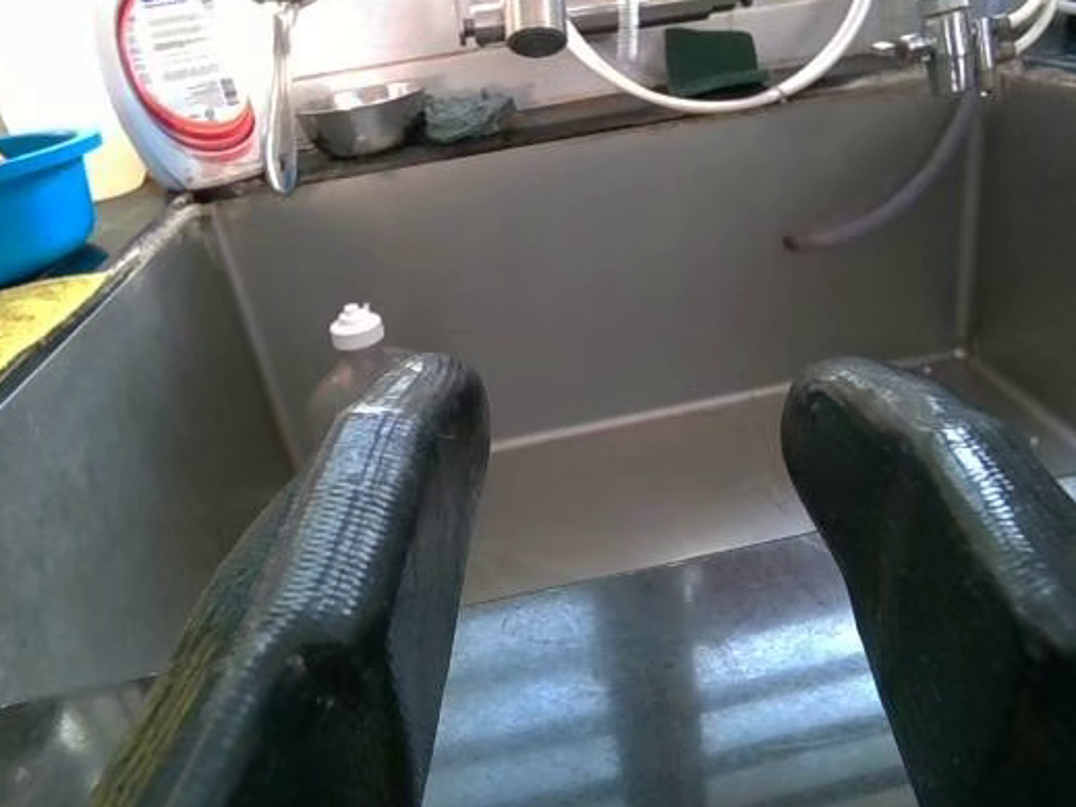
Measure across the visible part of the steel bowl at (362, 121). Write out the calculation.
Actual size ≈ 7.1 cm
Endpoints: (305, 130), (422, 112)
Apparent size = sqrt((422 - 305)^2 + (130 - 112)^2) = 118 px
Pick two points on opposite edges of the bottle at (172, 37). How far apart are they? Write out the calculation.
Actual size ≈ 7.2 cm
Endpoints: (100, 52), (232, 26)
Apparent size = sqrt((232 - 100)^2 + (52 - 26)^2) = 135 px
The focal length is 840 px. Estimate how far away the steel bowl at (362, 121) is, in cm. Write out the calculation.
Distance = focal length * actual size / apparent size = 840 * 7.1 / 118 = 50.5 cm
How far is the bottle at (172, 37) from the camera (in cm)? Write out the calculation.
Distance = focal length * actual size / apparent size = 840 * 7.2 / 135 = 44.8 cm
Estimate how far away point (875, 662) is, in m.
0.082
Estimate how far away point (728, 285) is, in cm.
58.5
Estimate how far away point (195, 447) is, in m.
0.425
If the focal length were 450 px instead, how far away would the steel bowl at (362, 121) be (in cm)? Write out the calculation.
Distance = focal length * actual size / apparent size = 450 * 7.1 / 118 = 27.1 cm
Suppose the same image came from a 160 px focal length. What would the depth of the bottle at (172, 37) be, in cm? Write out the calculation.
Distance = focal length * actual size / apparent size = 160 * 7.2 / 135 = 8.5 cm
